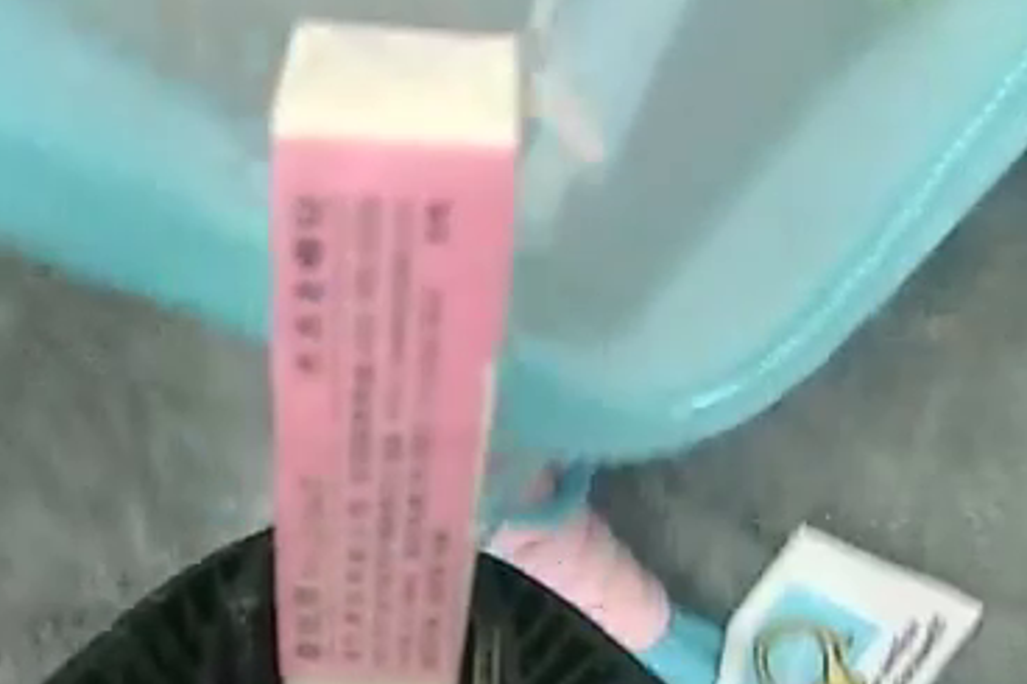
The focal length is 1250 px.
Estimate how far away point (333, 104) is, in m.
0.081
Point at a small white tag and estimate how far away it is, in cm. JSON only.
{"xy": [821, 649], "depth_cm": 16.7}
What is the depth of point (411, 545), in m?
0.104
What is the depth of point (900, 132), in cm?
13.8
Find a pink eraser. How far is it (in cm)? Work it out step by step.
Pixel: (394, 389)
Edge pixels: (270, 375), (493, 387)
Size in the image = sqrt((493 - 270)**2 + (387 - 375)**2) = 223 px
Physical size ~ 1.6 cm
Distance from the camera = focal length * physical size / size in the image = 1250 * 1.6 / 223 = 9.0 cm
